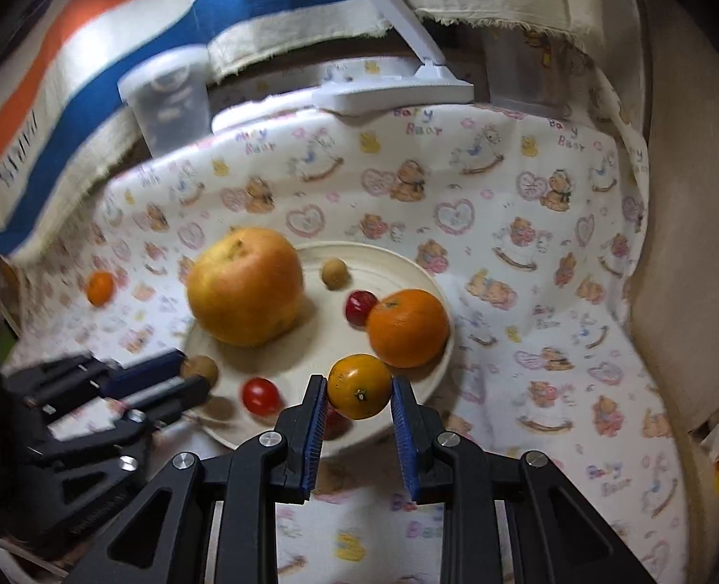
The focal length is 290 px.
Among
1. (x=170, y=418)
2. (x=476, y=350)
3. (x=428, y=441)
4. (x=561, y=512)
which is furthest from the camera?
(x=476, y=350)

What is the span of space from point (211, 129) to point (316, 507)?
332 mm

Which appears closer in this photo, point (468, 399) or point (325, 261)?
point (468, 399)

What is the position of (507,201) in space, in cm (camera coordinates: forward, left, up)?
(21.3, -12.1, 7.6)

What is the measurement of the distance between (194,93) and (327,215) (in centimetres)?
19.2

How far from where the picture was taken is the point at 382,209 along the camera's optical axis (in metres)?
0.240

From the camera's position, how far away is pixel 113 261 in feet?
0.958

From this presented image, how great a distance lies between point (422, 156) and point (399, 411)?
188 mm

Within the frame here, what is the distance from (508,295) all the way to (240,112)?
304mm

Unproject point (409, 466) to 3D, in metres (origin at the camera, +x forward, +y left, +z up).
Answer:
(0.069, -0.014, -0.047)

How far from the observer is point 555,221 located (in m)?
0.202

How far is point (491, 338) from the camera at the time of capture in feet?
0.710

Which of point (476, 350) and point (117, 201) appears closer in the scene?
point (476, 350)

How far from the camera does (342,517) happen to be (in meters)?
0.116

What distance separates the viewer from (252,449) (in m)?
0.067

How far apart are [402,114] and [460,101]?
57 mm

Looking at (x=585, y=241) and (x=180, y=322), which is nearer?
(x=585, y=241)

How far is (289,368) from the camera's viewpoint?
18.8cm

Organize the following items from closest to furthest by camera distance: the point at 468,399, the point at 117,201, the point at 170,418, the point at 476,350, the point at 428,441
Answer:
the point at 428,441, the point at 170,418, the point at 468,399, the point at 476,350, the point at 117,201

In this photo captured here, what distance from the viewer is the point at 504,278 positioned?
230mm

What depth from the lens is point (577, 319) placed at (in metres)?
0.226

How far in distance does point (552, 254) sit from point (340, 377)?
8.21 inches

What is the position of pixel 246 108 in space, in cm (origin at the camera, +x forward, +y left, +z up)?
(23.3, 11.0, 18.3)
